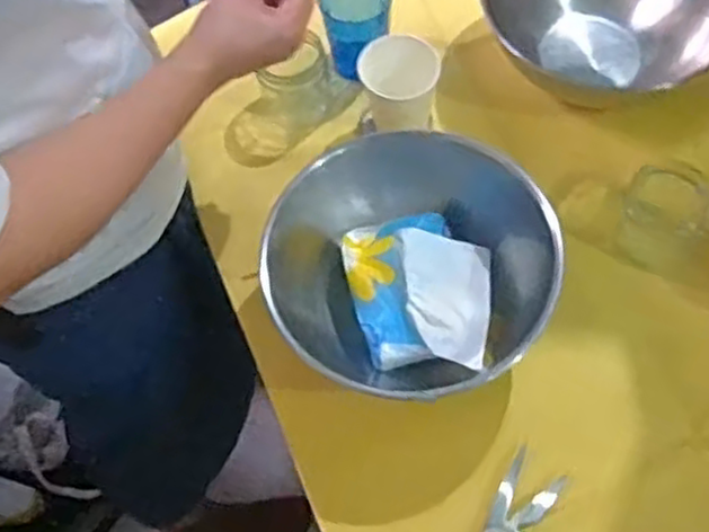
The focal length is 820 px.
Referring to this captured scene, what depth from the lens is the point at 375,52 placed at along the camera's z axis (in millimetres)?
741

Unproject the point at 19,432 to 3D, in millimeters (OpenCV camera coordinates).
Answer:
(-498, 248, 1230)

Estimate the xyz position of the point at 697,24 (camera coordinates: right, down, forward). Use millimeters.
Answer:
(316, -223, 744)

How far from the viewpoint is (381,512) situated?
655mm

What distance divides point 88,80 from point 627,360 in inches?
18.30

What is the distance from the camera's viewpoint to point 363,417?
0.69 m

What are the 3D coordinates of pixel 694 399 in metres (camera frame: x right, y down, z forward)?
(0.269, 0.106, 0.639)

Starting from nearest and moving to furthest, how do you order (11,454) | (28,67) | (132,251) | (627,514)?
(28,67) → (627,514) → (132,251) → (11,454)

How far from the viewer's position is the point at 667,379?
645 mm

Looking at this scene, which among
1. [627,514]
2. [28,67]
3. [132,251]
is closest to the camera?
[28,67]

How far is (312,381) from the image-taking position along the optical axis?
701 mm

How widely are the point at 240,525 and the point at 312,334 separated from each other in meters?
0.59

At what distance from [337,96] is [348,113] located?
0.02m

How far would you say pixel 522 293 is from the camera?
0.67 m

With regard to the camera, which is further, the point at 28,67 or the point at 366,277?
the point at 366,277

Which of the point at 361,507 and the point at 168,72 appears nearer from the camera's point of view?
the point at 168,72

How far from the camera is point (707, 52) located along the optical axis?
0.74m

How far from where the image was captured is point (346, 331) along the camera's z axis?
721 mm

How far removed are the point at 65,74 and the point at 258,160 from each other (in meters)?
0.26

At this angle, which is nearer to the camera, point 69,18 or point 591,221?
point 69,18

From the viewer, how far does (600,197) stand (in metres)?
0.74

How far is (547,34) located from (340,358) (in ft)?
1.30

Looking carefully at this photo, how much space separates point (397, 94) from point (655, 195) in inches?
9.57
